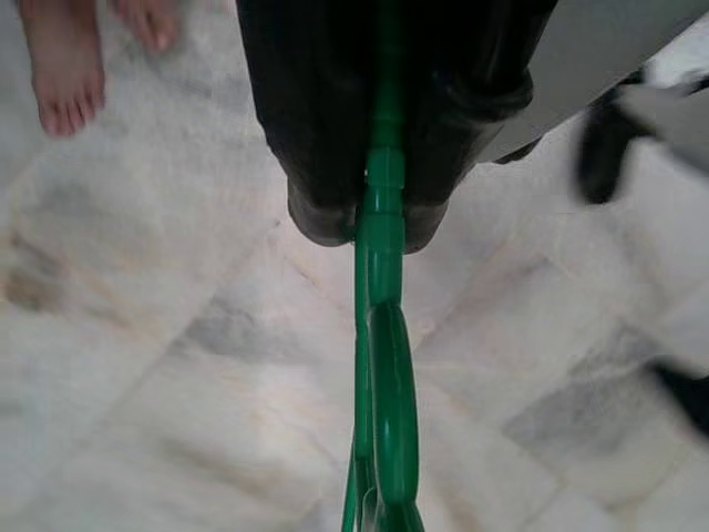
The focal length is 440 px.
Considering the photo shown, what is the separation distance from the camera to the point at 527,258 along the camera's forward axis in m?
0.636

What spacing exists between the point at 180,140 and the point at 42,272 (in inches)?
10.94

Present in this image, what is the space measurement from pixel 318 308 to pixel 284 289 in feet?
0.186

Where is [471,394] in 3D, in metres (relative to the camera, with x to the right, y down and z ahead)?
(0.176, 0.178, 0.659)

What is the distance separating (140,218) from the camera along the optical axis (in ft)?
2.044

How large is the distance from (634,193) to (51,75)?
81.6 centimetres

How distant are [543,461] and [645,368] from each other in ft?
0.689

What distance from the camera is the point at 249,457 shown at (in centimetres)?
66.4

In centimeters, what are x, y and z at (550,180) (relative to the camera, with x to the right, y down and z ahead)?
(27.9, -13.6, 62.3)

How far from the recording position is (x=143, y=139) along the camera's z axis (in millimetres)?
614

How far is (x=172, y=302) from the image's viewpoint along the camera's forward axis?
0.637 m

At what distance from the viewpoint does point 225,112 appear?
606 millimetres

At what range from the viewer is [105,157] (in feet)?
2.022

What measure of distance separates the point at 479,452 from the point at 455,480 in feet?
0.185

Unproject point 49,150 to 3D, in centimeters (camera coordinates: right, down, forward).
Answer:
(-43.0, -17.7, 61.5)

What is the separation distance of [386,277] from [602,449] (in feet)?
2.512

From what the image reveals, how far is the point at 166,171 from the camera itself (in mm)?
615

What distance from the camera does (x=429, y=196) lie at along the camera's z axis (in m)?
0.076
